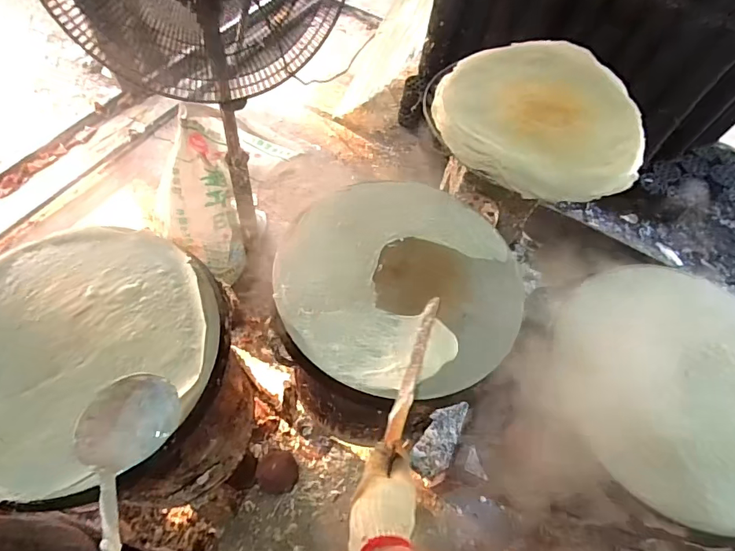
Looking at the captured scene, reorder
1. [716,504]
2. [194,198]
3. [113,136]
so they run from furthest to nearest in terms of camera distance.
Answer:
[113,136] → [194,198] → [716,504]

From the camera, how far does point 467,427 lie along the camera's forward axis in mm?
1150

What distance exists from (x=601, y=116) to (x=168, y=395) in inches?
36.24

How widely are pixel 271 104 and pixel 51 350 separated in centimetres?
170.0

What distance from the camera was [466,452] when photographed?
3.725 ft

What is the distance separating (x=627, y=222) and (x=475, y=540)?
1249mm

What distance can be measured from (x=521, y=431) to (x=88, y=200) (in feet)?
6.013

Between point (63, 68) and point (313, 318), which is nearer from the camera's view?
point (313, 318)

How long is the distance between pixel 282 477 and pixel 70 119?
75.47 inches

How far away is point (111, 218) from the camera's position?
176.1cm

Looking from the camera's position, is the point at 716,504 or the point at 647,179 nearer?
the point at 716,504

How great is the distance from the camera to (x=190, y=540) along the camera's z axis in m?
1.213

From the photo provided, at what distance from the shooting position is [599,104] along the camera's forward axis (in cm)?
92.4

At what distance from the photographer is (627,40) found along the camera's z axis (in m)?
1.394

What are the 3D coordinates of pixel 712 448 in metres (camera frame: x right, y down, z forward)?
(0.492, 0.247, 0.663)

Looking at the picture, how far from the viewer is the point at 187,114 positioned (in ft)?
3.404

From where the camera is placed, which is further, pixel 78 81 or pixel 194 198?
pixel 78 81

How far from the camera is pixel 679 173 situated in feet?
5.852

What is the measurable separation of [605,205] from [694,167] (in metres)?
0.398

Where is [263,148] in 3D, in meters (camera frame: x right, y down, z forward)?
(-0.285, -0.347, 1.232)

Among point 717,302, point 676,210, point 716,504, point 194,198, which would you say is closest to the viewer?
point 716,504

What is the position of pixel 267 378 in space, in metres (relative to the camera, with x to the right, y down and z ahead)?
(-0.328, 0.338, 1.476)

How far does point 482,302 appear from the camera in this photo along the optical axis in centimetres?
71.8
